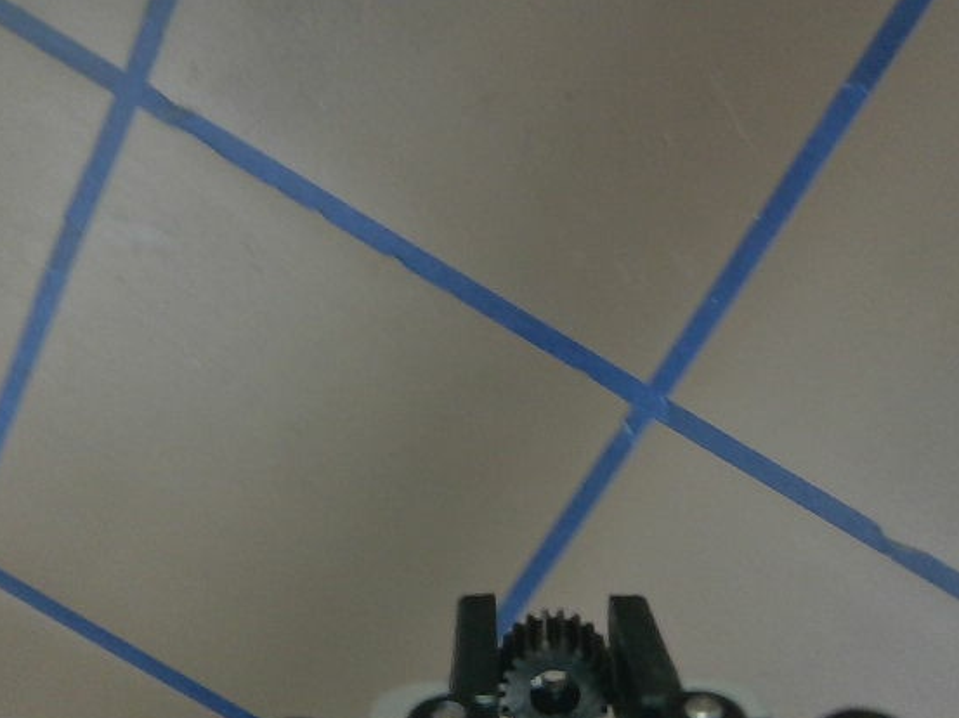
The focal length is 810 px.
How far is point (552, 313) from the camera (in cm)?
32.2
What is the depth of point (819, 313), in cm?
30.9
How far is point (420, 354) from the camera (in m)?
0.33
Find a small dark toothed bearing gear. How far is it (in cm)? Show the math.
Pixel: (552, 654)
Edges: (502, 675), (607, 675)
Size in the image = 607 - 502 = 105 px
Actual size: about 1.7 cm
Depth = focal length * actual size / size in the image = 810 * 1.7 / 105 = 13.1 cm
